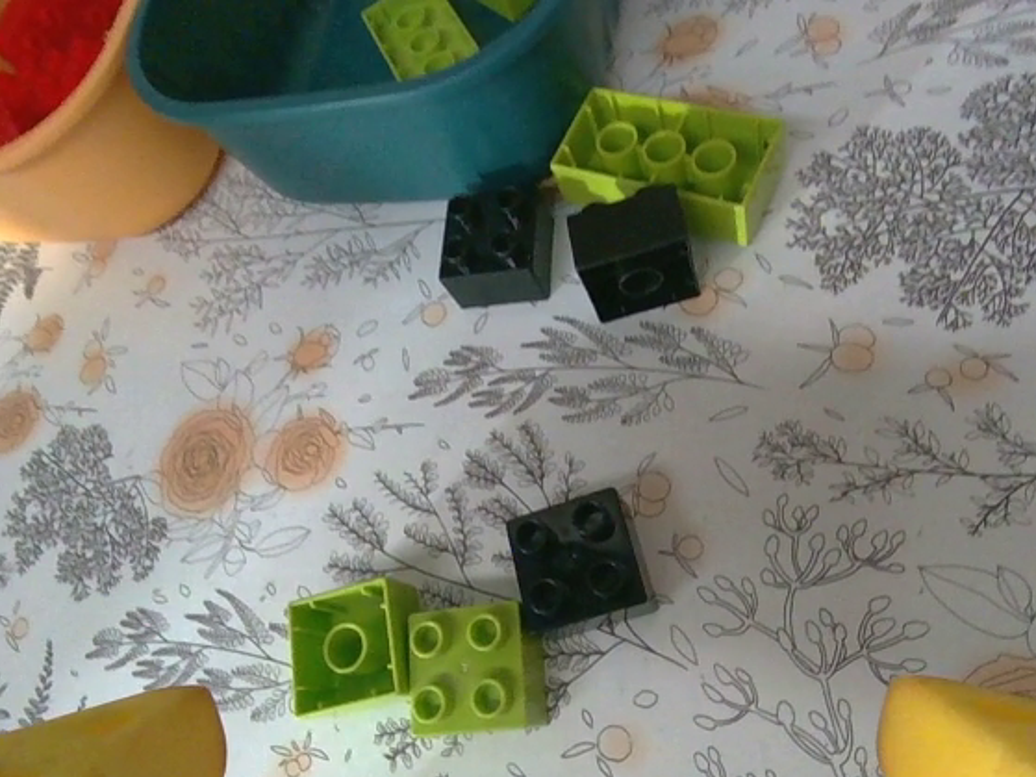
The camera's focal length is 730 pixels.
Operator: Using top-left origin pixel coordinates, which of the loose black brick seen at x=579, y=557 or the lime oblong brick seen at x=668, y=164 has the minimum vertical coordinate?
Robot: the lime oblong brick
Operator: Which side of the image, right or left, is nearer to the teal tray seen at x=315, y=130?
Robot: left
